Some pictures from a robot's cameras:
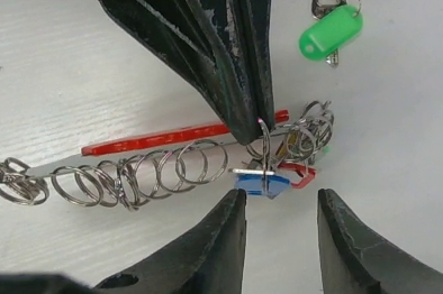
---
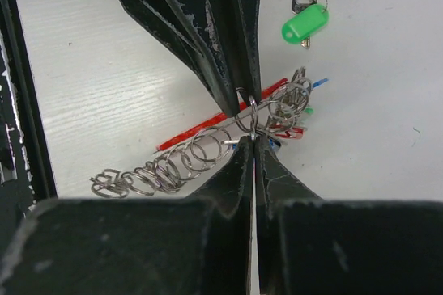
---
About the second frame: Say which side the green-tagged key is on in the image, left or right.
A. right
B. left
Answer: A
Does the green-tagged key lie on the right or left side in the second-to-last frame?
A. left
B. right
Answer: B
